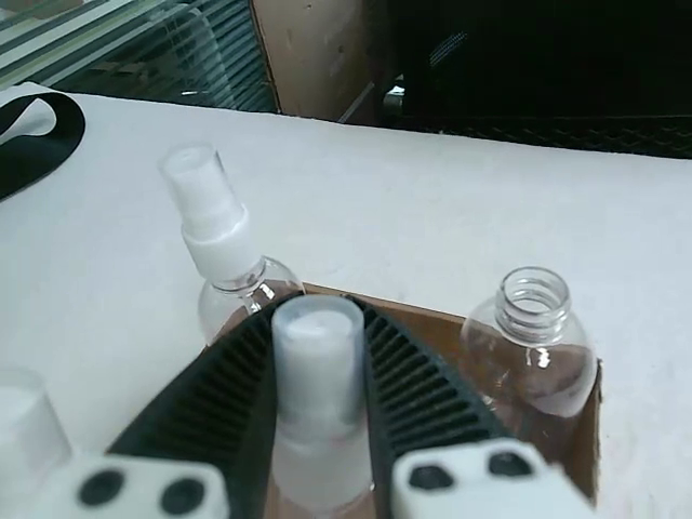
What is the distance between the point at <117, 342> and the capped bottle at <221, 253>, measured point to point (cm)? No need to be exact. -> 17 cm
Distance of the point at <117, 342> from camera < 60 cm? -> yes
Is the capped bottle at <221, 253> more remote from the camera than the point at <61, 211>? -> no
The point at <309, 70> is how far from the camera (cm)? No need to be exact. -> 123 cm
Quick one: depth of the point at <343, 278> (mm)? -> 313 mm
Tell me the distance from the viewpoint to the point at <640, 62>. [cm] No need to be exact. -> 46 cm
